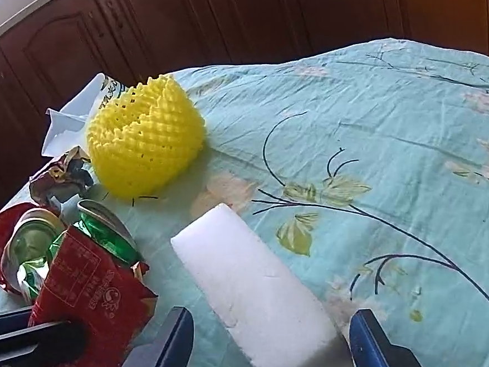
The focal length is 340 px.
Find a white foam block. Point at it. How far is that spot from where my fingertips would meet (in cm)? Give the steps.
Where the fingertips would meet: at (271, 320), depth ≈ 12.9 cm
White foam block: at (275, 320), depth ≈ 10.2 cm
Ahead = object depth - fingertip depth = 10.2 - 12.9 = -2.7 cm
Right of the fingertips ≈ 0.1 cm
Down from the fingertips ≈ -0.8 cm
Straight-line distance = √(ahead² + right² + down²) = √((-2.7)² + 0.1² + (-0.8)²) = 2.8 cm
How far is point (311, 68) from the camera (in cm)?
33.6
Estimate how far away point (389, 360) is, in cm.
8.4
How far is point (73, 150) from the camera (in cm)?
27.3
